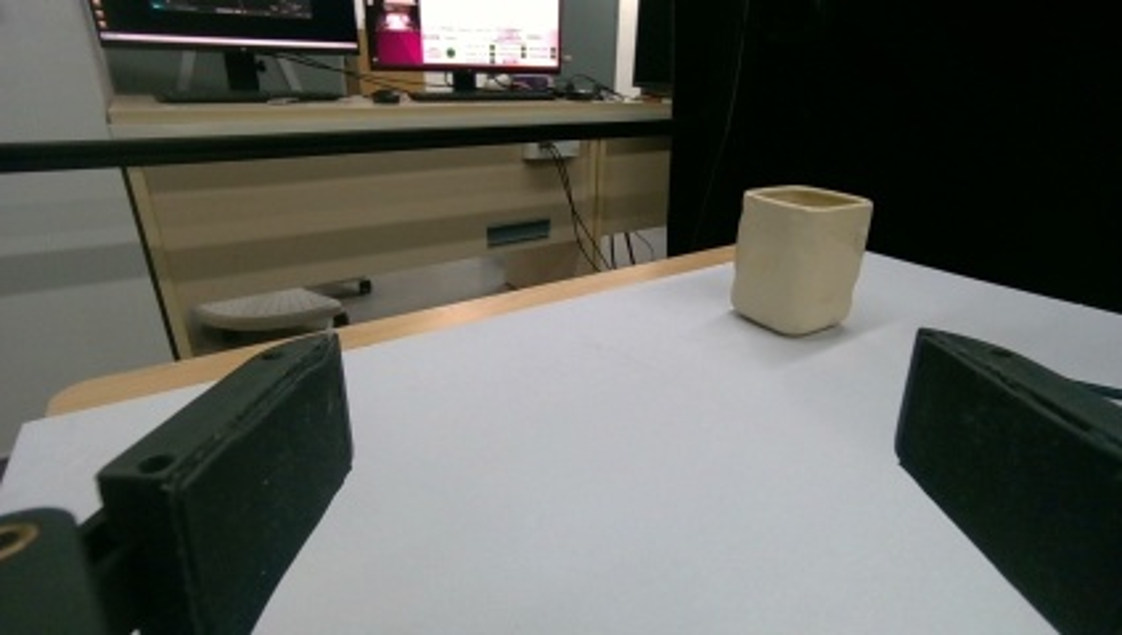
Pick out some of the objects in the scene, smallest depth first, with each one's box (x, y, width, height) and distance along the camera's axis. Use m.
wooden desk: [0, 249, 1122, 386], 0.326 m
wooden desk: [48, 246, 685, 169], 0.423 m
beige ceramic cup: [730, 185, 143, 151], 0.440 m
wooden desk: [108, 98, 561, 259], 1.265 m
gray office chair: [196, 288, 153, 45], 1.801 m

